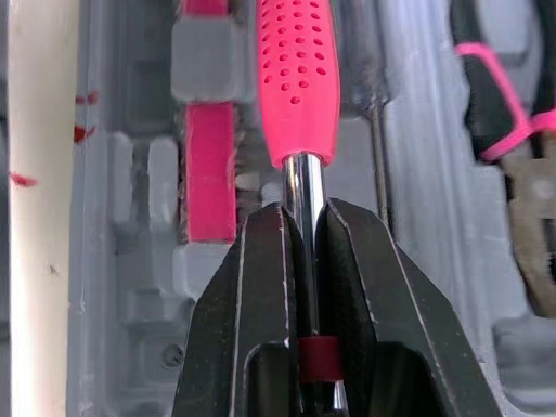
What's the depth to the grey tool case seen at (121,286), in metres? No need to be exact.
=> 0.14
How far from the camera would you say the pliers seen at (545,221) is, in metres? No need to be exact.
=> 0.15
Estimate the camera's range to pixel (455,271). Answer in metres. No need to be exact.
=> 0.14
Estimate the true distance between pixel (401,172) and the pliers seen at (545,221). Answer in metres. No need to be exact.
=> 0.05
closer to camera: pixel (314,212) or pixel (34,248)?
=> pixel (314,212)
Straight-line distance, the grey tool case seen at (121,286) to pixel (34,248), in metres? No need to be exact.
=> 0.04
